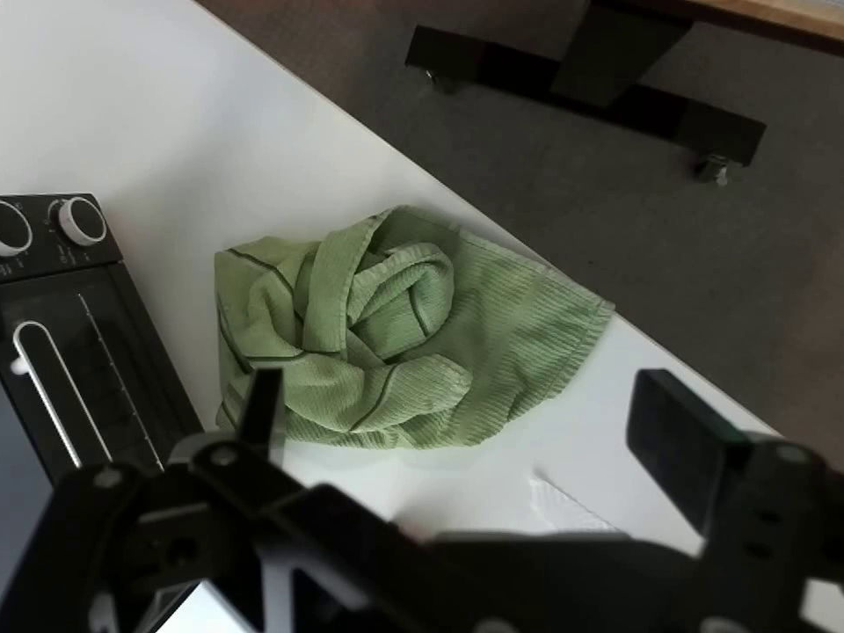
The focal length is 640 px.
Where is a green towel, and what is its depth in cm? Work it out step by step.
Pixel: (425, 332)
Endpoints: (413, 210), (413, 447)
Span in pixels = 447 - 210 = 237 px
True span: about 21.3 cm
Depth = focal length * true span / span in pixels = 640 * 21.3 / 237 = 57.5 cm
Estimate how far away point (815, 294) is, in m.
1.19
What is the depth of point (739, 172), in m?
1.20
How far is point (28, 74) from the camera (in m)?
0.64
